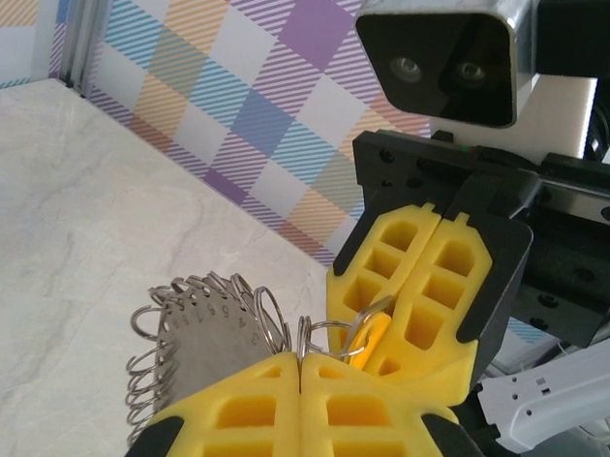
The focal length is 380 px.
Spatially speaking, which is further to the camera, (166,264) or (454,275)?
(166,264)

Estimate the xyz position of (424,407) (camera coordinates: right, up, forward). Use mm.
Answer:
(21, -31, 65)

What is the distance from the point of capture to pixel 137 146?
0.627 m

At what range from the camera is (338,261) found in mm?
130

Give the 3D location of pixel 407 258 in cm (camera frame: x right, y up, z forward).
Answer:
(3.2, -1.0, 12.0)

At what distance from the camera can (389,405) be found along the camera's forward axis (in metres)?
0.067

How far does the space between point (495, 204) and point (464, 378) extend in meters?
0.053

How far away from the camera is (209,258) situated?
0.547m

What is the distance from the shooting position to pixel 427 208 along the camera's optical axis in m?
0.127

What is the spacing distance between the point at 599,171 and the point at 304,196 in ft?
1.954

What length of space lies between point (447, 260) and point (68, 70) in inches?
30.39

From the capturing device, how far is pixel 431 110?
0.399 ft

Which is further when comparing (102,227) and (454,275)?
(102,227)

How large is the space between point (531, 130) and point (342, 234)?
0.601 meters

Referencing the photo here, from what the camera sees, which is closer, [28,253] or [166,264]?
[28,253]

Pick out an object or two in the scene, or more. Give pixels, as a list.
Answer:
- keyring (207,331)

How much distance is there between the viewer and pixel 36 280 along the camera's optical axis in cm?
39.3

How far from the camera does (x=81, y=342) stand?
377 mm
